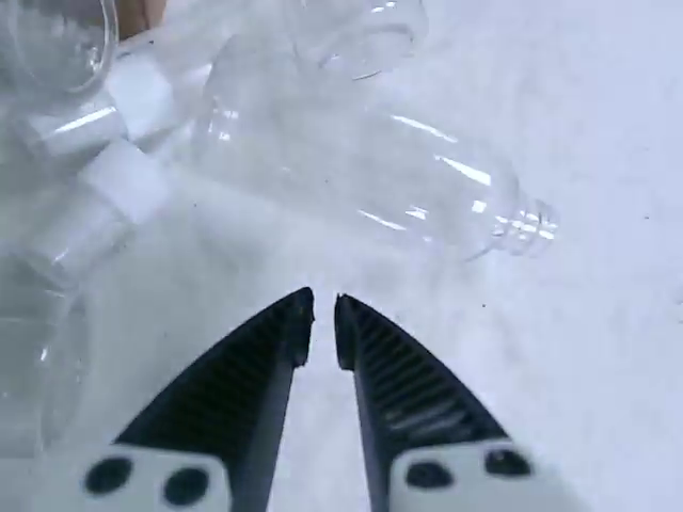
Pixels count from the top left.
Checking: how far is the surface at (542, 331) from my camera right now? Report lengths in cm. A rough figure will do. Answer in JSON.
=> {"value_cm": 19}
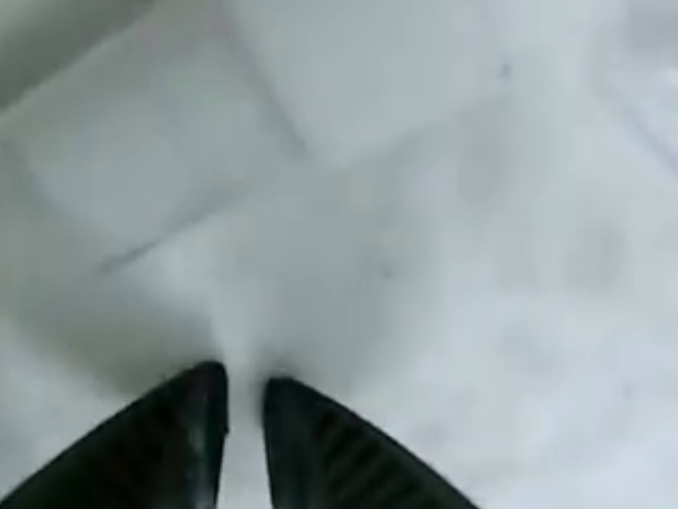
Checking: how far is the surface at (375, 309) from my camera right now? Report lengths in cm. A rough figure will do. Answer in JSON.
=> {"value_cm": 12}
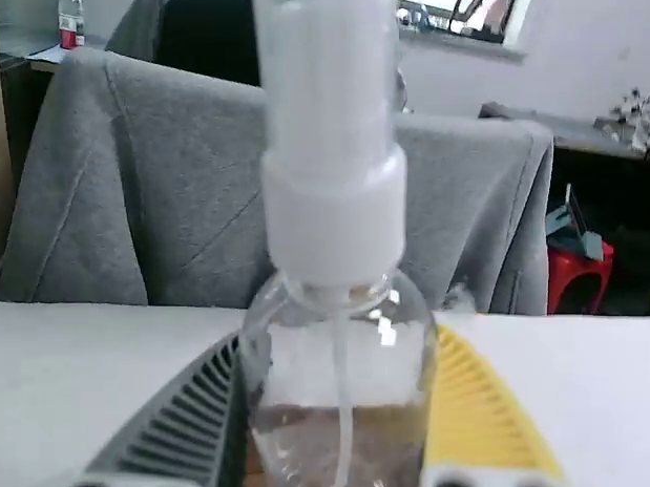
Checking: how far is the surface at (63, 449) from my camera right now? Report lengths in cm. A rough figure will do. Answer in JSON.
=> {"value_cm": 29}
